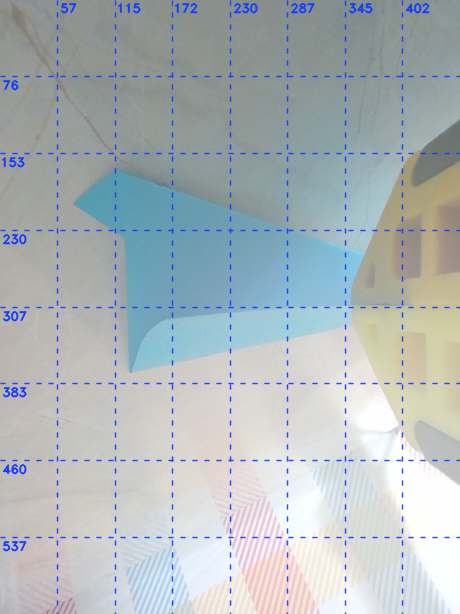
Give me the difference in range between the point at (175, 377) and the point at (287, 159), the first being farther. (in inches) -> Approx. 2.4 inches
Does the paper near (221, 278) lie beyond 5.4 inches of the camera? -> No
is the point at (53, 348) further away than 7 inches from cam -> No
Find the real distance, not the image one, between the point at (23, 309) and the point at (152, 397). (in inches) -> Approx. 3.1 inches
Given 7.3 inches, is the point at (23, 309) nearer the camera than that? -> Yes
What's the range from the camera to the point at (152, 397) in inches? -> Approx. 6.3 inches
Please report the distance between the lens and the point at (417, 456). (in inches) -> Approx. 26.0 inches
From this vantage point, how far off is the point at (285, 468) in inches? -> Approx. 17.8 inches
